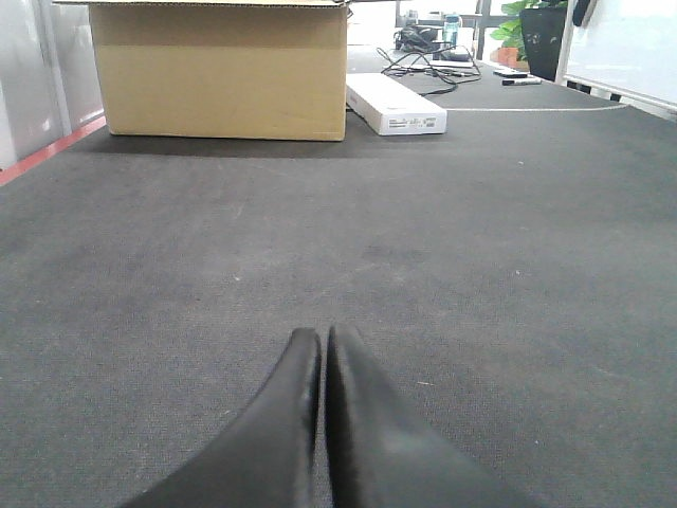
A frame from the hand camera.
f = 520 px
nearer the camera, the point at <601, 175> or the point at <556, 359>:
the point at <556, 359>
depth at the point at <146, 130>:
1023 mm
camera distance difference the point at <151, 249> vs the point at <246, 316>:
120 mm
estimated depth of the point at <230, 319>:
448 mm
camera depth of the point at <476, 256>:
566 mm
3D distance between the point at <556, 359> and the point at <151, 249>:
411 mm
